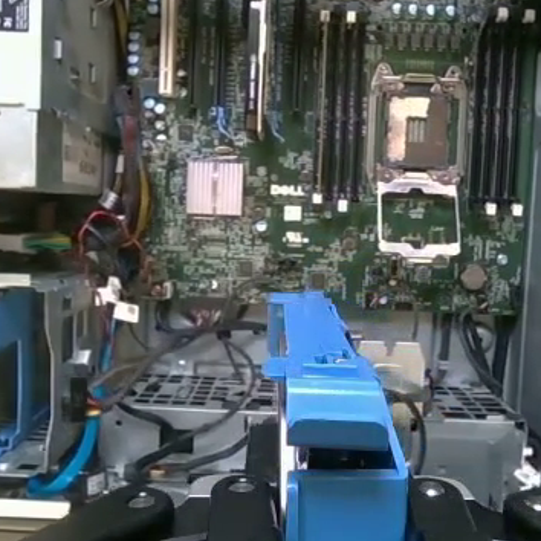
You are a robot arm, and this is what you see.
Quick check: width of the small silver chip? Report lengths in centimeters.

I'd estimate 4.5 cm.

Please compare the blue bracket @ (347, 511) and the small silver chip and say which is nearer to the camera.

The blue bracket sits closer.

